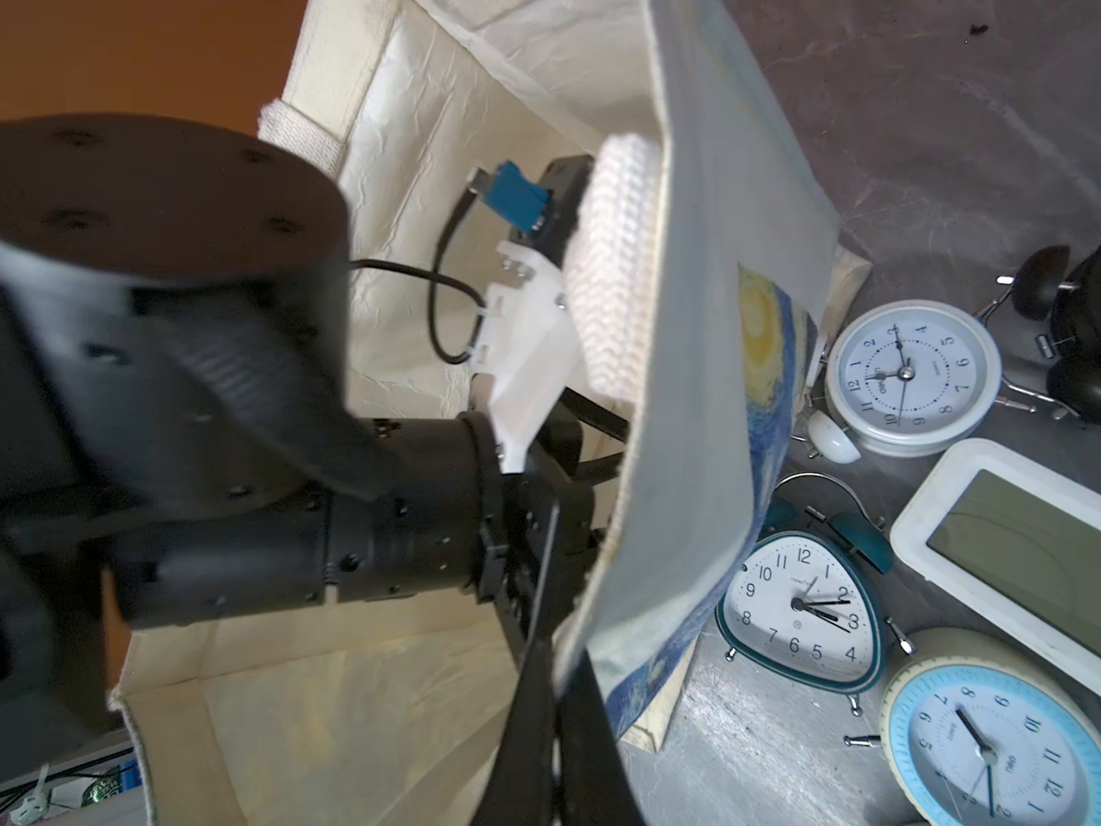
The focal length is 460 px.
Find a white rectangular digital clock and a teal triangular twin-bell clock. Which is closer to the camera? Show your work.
White rectangular digital clock: at (1083, 572), depth ~ 20.6 cm
Teal triangular twin-bell clock: at (802, 615), depth ~ 26.7 cm
Depths: 20.6 < 26.7
Closer: white rectangular digital clock
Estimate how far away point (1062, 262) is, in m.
0.232
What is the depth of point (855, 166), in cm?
32.6
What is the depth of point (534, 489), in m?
0.141
